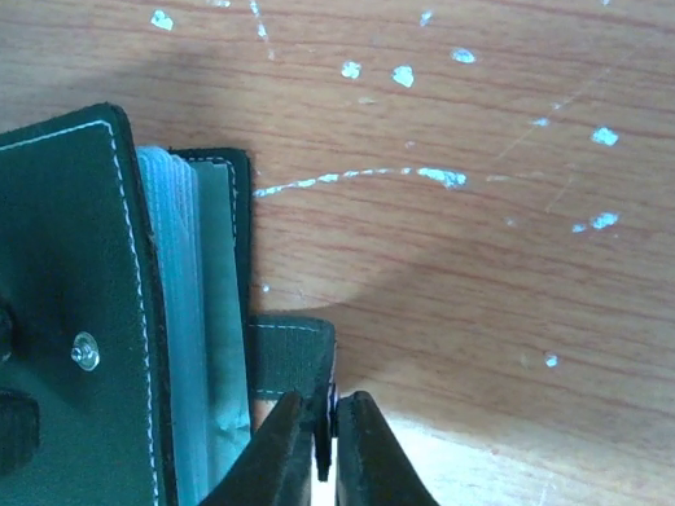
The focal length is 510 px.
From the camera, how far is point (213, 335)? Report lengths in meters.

0.121 meters

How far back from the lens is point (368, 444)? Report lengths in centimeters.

6.9 centimeters

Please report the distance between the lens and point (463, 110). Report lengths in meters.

0.113 meters

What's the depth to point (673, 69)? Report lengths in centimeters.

10.4 centimeters

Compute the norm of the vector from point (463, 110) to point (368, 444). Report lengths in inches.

3.0 inches

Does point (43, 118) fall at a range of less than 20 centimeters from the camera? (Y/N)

Y

